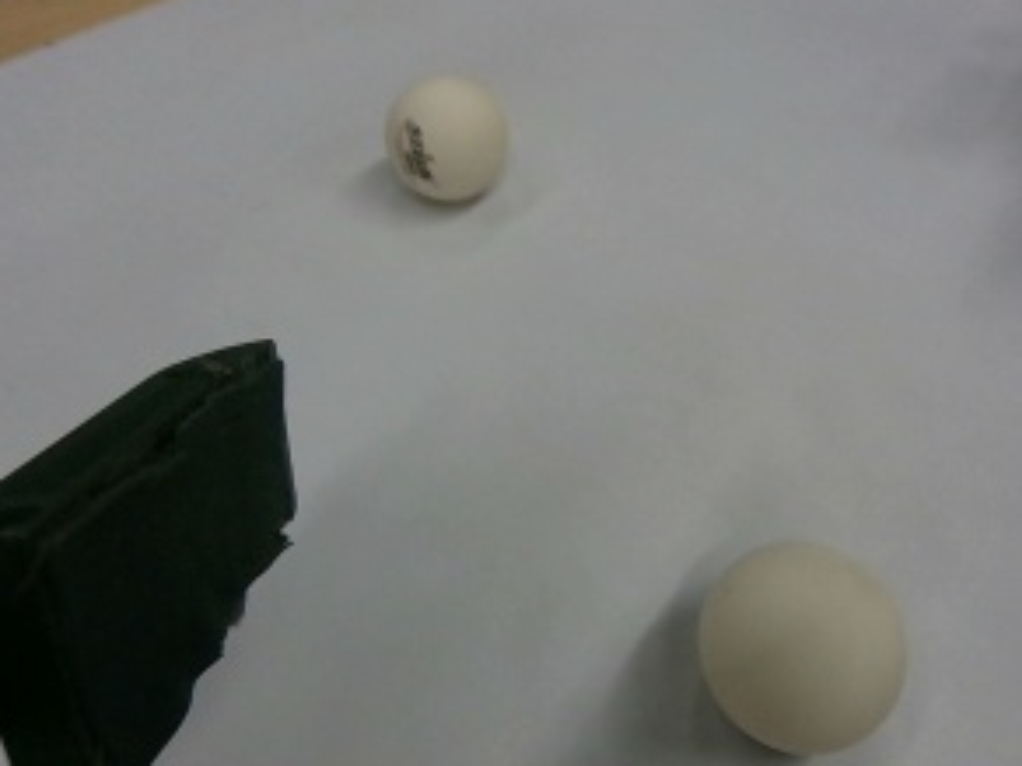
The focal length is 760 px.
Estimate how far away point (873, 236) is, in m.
0.27
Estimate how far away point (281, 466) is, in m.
0.09
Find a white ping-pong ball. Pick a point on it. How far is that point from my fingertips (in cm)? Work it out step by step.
Where the fingertips would meet: at (656, 398), depth ≈ 11.4 cm
White ping-pong ball: at (799, 617), depth ≈ 13.8 cm
Forward = object depth − fingertip depth = 13.8 − 11.4 = 2.4 cm
Right of the fingertips ≈ 2.8 cm
Down from the fingertips ≈ 4.2 cm
Distance = √(forward² + right² + down²) = √(2.4² + 2.8² + 4.2²) = 5.6 cm
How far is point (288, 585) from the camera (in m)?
0.17
